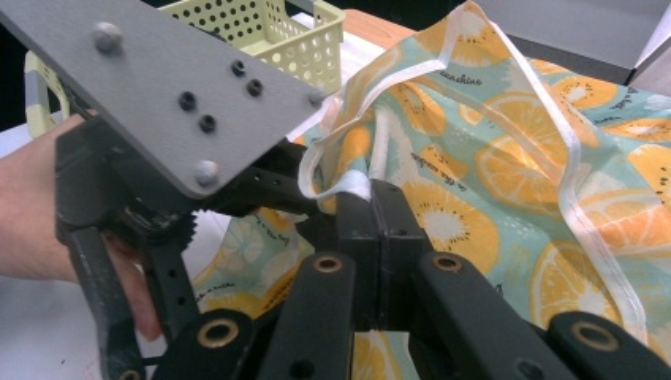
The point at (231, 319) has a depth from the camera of 61 mm.
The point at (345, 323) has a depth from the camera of 58 mm.
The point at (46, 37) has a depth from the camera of 82 mm.
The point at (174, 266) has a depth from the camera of 130 mm.
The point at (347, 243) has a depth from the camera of 81 mm.
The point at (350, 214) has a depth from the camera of 93 mm.
